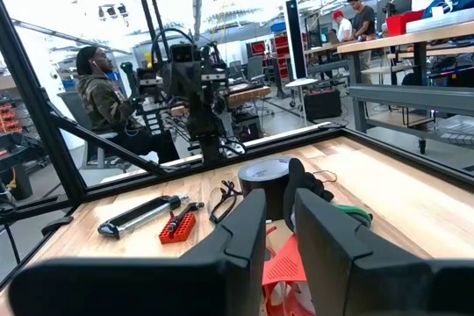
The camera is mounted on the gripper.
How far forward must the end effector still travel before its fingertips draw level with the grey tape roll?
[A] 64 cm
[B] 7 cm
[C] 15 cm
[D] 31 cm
D
